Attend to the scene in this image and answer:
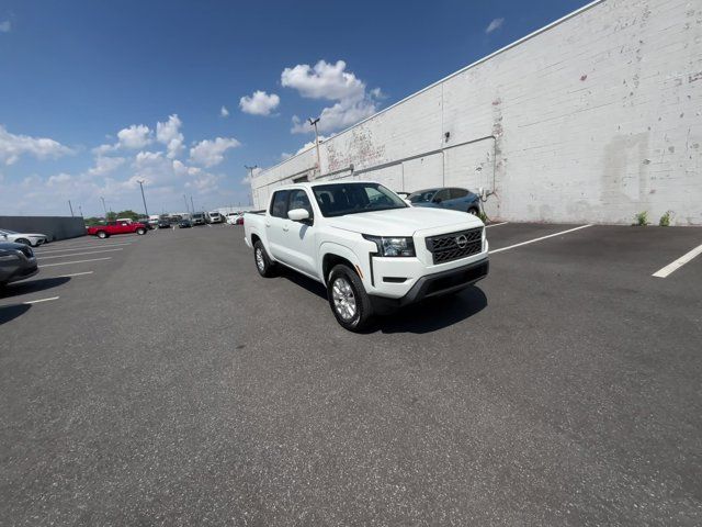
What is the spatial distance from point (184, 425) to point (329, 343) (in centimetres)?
158

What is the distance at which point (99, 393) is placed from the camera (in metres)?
2.85

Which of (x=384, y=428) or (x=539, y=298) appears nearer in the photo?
(x=384, y=428)

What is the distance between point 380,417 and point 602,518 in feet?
4.22

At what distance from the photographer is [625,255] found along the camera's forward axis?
6.30 m

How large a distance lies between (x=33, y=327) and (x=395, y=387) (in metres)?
5.56

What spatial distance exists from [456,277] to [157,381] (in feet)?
10.5

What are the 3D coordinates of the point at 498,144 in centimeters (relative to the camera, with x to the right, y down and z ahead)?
(609, -492, 1285)

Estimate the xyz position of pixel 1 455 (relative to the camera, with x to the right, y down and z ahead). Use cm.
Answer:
(-244, 134, 218)

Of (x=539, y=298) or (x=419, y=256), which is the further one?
(x=539, y=298)

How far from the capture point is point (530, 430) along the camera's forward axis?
6.86ft

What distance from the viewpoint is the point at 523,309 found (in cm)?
406

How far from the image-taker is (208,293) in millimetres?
5910

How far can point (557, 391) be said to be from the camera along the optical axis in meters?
2.46

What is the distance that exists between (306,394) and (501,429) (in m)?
1.49

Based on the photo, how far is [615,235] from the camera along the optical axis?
8336 mm

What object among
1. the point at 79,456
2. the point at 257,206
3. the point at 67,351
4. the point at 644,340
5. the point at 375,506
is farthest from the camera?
the point at 257,206

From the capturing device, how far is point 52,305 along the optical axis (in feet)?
19.1

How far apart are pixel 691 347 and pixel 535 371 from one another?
1.58 m

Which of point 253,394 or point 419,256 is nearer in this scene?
point 253,394

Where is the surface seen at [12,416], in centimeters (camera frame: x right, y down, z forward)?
(-281, 127, 258)

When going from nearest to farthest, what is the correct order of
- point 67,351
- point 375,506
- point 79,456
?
point 375,506 < point 79,456 < point 67,351

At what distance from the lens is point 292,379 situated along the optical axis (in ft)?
9.41
